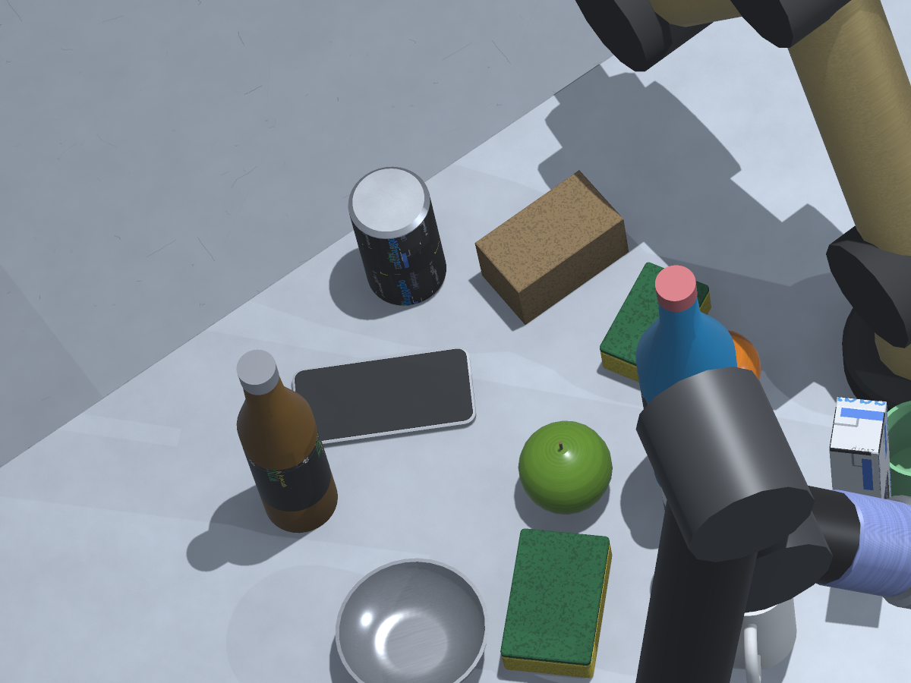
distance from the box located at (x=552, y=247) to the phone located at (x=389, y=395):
0.2 m
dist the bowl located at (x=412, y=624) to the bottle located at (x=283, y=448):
0.2 m
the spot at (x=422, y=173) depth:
4.4 m
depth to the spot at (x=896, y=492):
3.2 m
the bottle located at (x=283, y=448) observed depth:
3.2 m
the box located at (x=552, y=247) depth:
3.4 m
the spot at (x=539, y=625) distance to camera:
3.2 m
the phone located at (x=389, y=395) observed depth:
3.4 m
